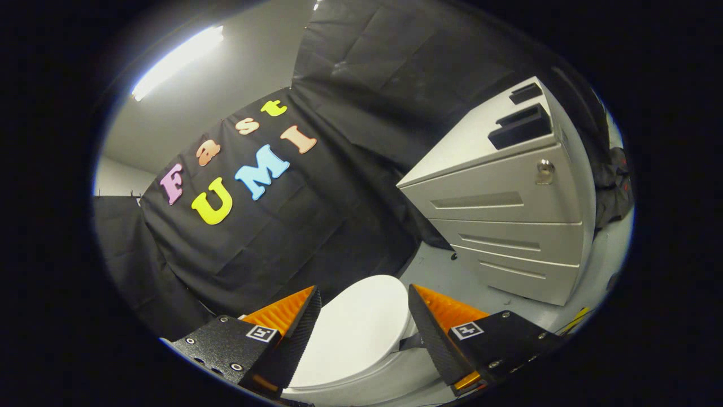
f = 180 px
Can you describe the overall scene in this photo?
A fisheye view shows a two-fingered gripper above a round white surface, with black fabric hung behind it. Colourful letters are fixed to the fabric, and a pale cabinet with drawers stands on the right with dark objects on top.
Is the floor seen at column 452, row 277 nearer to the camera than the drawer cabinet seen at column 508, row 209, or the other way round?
the drawer cabinet
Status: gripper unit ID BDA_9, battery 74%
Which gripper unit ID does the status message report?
BDA_9
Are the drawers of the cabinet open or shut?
Shut
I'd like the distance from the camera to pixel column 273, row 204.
1107 mm
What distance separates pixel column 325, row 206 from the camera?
1212 mm
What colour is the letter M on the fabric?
Light blue
